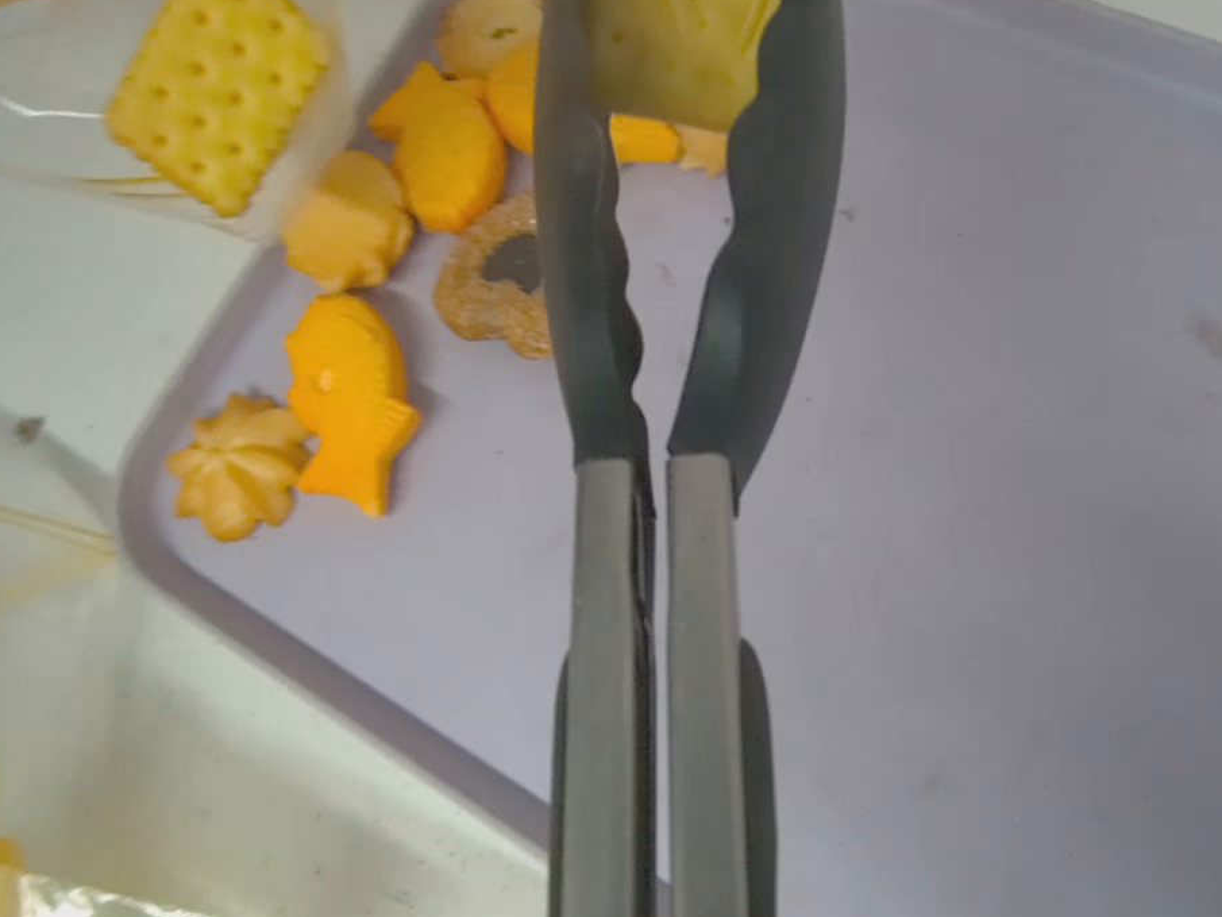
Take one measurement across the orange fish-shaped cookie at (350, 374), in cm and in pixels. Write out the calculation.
True size ~ 6.1 cm
Endpoints: (342, 293), (364, 512)
Apparent size = sqrt((364 - 342)**2 + (512 - 293)**2) = 220 px
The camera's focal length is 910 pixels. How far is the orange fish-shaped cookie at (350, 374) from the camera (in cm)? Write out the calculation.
Depth = focal length * true size / apparent size = 910 * 6.1 / 220 = 25.2 cm
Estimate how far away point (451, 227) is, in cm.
28.1
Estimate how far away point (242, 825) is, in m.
0.247
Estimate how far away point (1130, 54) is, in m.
0.270
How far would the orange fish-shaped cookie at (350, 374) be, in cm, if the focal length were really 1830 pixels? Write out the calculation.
Depth = focal length * true size / apparent size = 1830 * 6.1 / 220 = 50.7 cm
